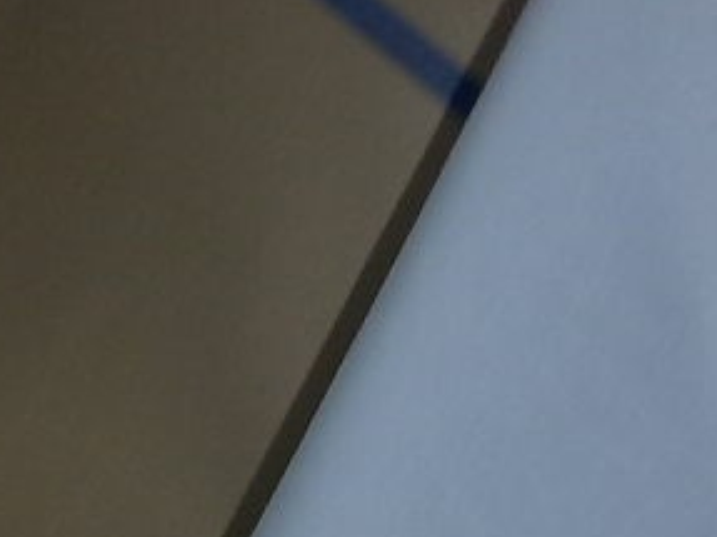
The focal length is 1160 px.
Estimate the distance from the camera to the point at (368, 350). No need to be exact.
10in

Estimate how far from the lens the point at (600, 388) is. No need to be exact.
11in

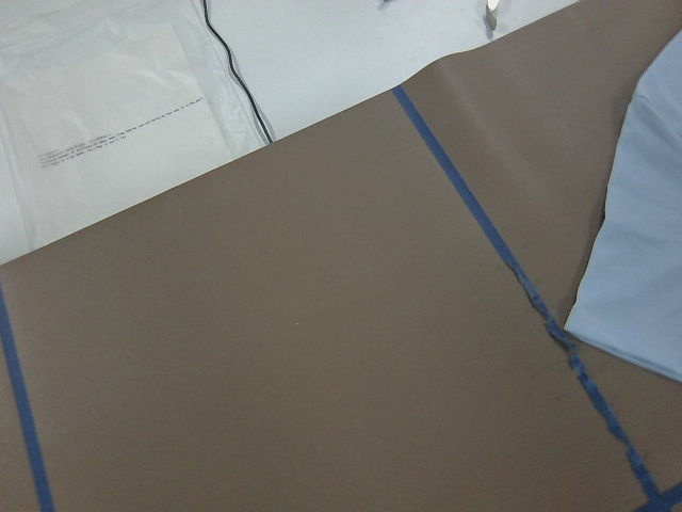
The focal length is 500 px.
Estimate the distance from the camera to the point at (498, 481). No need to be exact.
14in

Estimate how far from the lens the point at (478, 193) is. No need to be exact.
17in

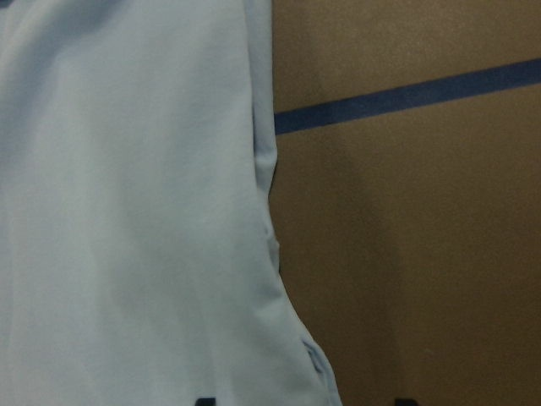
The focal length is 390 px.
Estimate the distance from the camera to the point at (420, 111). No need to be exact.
6in

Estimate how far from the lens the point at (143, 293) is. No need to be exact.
7in

